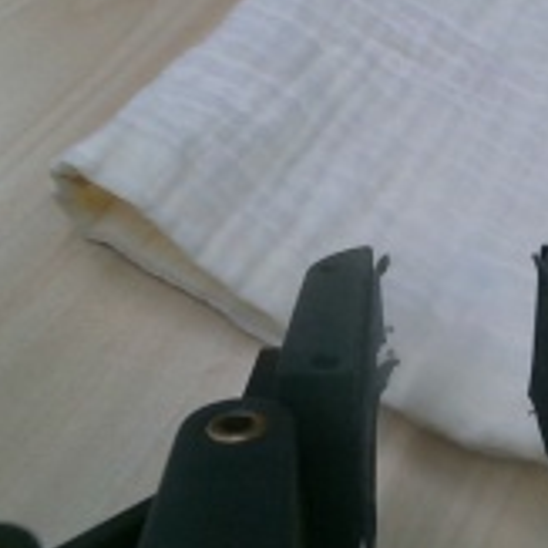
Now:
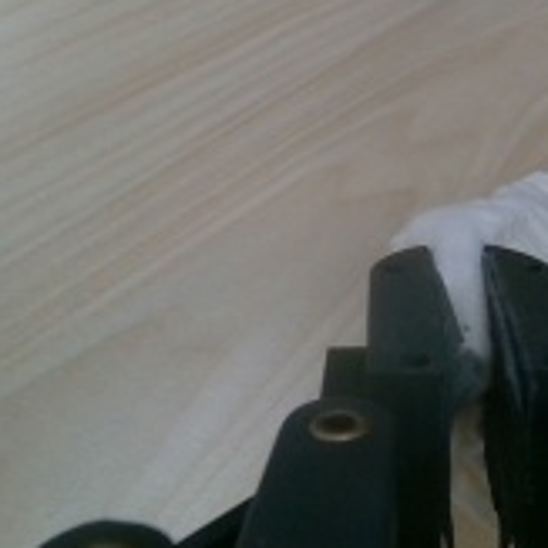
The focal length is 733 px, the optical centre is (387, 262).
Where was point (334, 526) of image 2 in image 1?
on the gripper
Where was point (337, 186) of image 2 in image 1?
[71, 1]
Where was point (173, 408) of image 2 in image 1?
out of view
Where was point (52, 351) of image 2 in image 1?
out of view
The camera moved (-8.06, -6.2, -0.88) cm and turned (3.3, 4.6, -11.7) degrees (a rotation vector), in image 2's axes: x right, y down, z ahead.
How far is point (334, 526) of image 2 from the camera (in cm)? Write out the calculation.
Match in image 1: it moves with the camera, so can't triangulate
Depth by eye: about 5.7 cm
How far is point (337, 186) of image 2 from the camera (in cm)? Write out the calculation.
Match in image 1: (71, 1)
Lens distortion: small
With the camera's turn undone = (71, 1) rotated by (-3.3, -4.6, 11.7) degrees = (64, -26)
Shift in x = 64 - 337 = -273 px
Pixels from centre = 64 - 387 = -323 px
Depth = (focal length * move right - pixels from centre * move ahead) / shift = (733 * (-8.06) - (-323) * (-0.88)) / (-273) = (-5907.98 - 284.24) / (-273) = -6192.22 / (-273) = 22.7 cm
